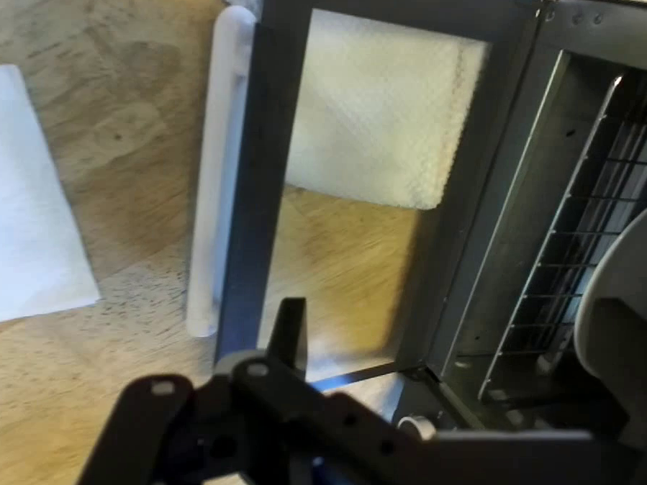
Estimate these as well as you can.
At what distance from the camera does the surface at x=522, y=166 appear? 34.5 centimeters
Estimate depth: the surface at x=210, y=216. 32.1 centimeters
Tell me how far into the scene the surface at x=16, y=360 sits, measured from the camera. 35.5 centimeters
